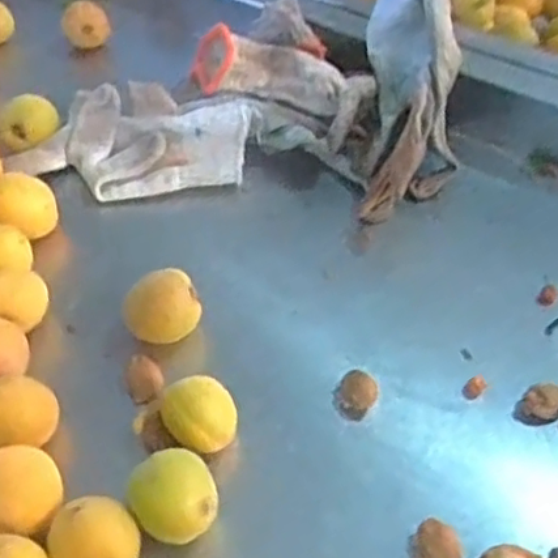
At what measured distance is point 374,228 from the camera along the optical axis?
53.6 cm

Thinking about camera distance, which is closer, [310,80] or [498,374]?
[498,374]

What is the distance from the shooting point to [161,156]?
0.56 metres

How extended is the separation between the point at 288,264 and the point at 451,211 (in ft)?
0.39

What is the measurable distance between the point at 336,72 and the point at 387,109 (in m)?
0.04

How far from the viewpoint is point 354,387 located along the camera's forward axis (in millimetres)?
426

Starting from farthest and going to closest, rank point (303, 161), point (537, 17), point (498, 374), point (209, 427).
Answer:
point (537, 17) → point (303, 161) → point (498, 374) → point (209, 427)

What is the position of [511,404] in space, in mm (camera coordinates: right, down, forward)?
(126, 68, 428)

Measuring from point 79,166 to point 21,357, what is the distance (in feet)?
0.64

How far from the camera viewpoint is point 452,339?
45.9cm

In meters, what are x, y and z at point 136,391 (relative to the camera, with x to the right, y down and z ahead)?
(-0.078, 0.062, 0.429)

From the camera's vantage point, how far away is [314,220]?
0.54 m

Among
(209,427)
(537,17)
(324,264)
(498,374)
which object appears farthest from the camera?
(537,17)

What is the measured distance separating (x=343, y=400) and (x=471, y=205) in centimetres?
19.1

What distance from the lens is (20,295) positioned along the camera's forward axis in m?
0.45

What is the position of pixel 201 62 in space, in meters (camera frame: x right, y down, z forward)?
(-0.057, -0.161, 0.586)

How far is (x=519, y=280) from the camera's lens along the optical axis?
490 mm

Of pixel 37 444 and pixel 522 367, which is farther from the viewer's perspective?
pixel 522 367

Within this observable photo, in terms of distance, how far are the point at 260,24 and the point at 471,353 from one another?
32.2 centimetres

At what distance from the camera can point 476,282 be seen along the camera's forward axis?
481 mm

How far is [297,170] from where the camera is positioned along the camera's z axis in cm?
57.5

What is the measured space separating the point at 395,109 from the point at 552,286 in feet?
0.55

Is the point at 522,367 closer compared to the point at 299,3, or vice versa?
the point at 522,367
